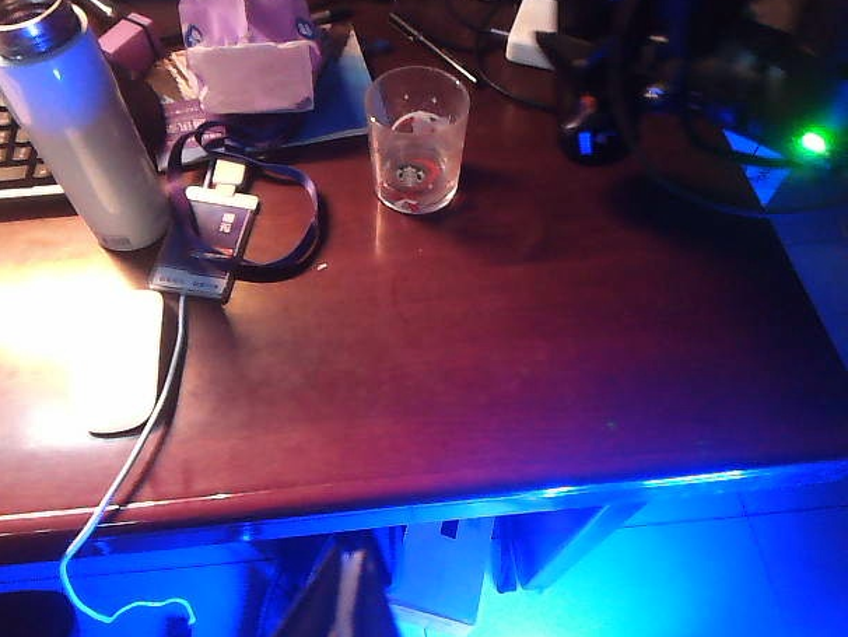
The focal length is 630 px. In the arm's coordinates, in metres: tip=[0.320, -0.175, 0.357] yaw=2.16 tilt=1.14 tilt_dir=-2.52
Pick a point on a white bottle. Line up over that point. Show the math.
White bottle: at (34, 45)
Where the gripper would land: below the picture
Error right in the picture ≈ -0.214 m
Error up in the picture ≈ 0.302 m
Picture right, in the arm's axes = (cos(yaw), sin(yaw)) = (cos(2.16), sin(2.16)) = (-0.556, 0.831)
Picture up, in the arm's axes = (-sin(yaw), cos(yaw)) = (-0.831, -0.556)
Move = error right · picture right + error up · picture up = -0.214 · (-0.556, 0.831) + 0.302 · (-0.831, -0.556) = (-0.132, -0.346) m
Target = tip + move = (0.320, -0.175) + (-0.132, -0.346) = (0.188, -0.521) m
Length of the move = √((-0.132)² + (-0.346)²) = 0.370 m
Lined up before moving (within 0.02 m)? 0.370 ≥ 0.02, so no
